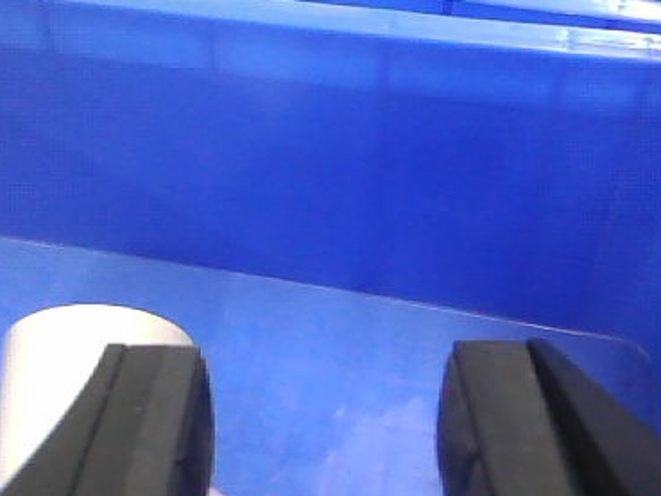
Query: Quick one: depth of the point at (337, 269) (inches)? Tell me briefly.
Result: Seen from the camera, the point at (337, 269) lies at a depth of 16.8 inches.
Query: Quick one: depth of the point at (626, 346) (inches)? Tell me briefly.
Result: Seen from the camera, the point at (626, 346) lies at a depth of 16.3 inches.
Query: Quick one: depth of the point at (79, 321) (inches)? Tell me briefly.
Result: Seen from the camera, the point at (79, 321) lies at a depth of 13.3 inches.
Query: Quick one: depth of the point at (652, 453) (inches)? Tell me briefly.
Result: Seen from the camera, the point at (652, 453) lies at a depth of 3.6 inches.
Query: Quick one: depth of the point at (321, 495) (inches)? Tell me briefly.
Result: Seen from the camera, the point at (321, 495) lies at a depth of 14.8 inches.
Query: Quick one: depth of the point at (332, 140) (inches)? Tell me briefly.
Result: Seen from the camera, the point at (332, 140) lies at a depth of 14.3 inches.
